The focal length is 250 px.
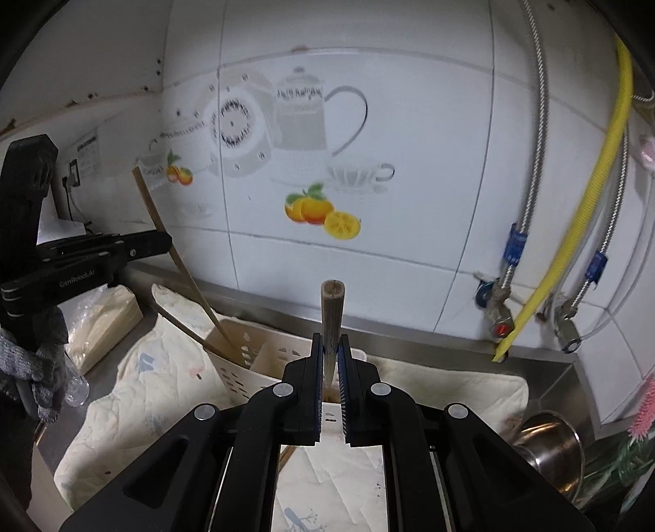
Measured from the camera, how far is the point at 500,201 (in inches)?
8.95

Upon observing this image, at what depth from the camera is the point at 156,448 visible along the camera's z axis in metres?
0.046

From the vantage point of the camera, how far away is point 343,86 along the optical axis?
0.212 metres

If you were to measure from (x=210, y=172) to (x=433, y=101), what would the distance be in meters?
0.304

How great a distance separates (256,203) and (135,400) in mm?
406

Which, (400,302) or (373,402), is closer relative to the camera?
(373,402)

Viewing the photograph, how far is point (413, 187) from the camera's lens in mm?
255

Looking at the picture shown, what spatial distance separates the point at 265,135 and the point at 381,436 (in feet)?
1.031

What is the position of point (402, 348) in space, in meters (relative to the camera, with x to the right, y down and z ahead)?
(0.112, 0.103, 0.353)

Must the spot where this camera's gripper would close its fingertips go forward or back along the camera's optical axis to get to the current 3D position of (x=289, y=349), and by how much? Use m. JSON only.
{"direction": "forward", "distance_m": 0.186}

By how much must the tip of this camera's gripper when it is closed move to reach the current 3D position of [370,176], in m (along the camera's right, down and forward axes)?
(0.048, -0.150, 0.134)

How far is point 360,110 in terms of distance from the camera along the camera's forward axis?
0.735 feet

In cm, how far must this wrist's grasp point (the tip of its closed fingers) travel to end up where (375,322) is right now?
25.4

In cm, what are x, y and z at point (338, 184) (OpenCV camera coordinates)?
(1.3, -10.9, 27.9)

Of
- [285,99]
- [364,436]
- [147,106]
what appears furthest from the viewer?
[147,106]

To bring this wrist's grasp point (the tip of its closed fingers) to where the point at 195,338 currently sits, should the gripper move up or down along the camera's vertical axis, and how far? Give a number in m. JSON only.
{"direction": "down", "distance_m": 0.033}

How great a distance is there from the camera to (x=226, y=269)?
0.409 metres

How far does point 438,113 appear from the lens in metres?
0.201

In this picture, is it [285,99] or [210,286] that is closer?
[285,99]

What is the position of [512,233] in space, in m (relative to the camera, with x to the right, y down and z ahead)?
(0.202, -0.048, 0.216)

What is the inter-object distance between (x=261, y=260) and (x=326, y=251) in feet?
0.348

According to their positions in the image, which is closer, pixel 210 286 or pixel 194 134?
pixel 194 134

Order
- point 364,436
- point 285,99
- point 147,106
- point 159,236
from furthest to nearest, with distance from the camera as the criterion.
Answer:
point 147,106, point 285,99, point 159,236, point 364,436

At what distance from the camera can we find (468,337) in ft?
1.113

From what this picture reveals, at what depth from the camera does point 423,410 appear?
0.072m

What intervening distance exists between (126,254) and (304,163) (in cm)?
21.8

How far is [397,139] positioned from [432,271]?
167 millimetres
